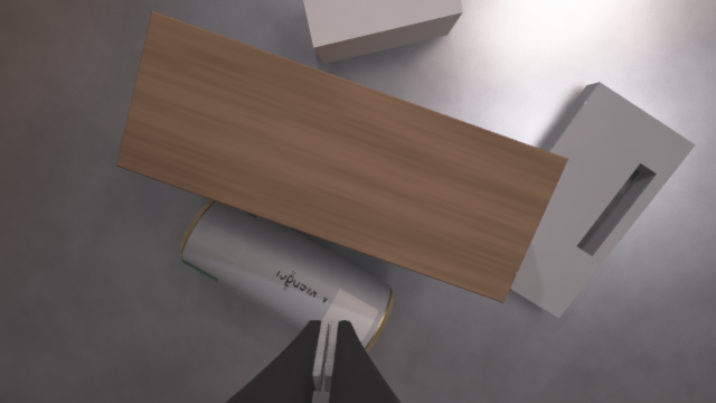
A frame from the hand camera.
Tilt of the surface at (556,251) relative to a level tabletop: 0 degrees
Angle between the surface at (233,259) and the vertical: 85 degrees
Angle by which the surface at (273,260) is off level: 30 degrees
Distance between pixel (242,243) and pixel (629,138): 24.8 cm
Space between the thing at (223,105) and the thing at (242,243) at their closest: 1.2 cm
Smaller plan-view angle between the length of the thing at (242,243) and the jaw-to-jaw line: 30 degrees
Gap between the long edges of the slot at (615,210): 1.3 cm
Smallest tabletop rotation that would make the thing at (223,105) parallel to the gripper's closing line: 19 degrees
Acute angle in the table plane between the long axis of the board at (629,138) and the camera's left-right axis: 58 degrees
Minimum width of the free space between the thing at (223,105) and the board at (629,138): 0.4 cm
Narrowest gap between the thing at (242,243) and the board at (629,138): 5.6 cm
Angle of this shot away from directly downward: 10 degrees
